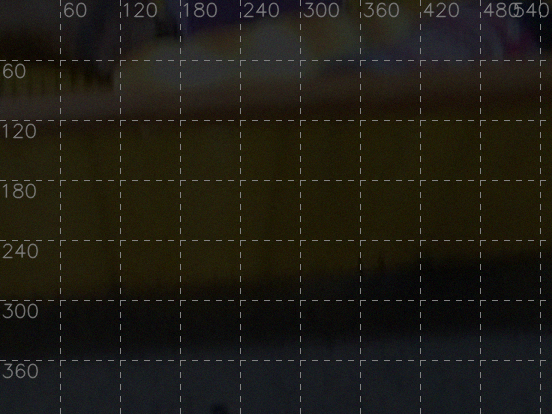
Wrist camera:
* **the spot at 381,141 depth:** 21.9 cm
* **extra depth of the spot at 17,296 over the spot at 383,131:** 4.5 cm
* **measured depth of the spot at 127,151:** 21.6 cm
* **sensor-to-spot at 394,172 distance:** 22.9 cm
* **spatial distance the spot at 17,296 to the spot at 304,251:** 7.7 cm
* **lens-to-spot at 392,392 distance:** 23.7 cm
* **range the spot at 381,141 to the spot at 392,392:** 6.1 cm
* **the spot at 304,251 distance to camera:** 25.4 cm
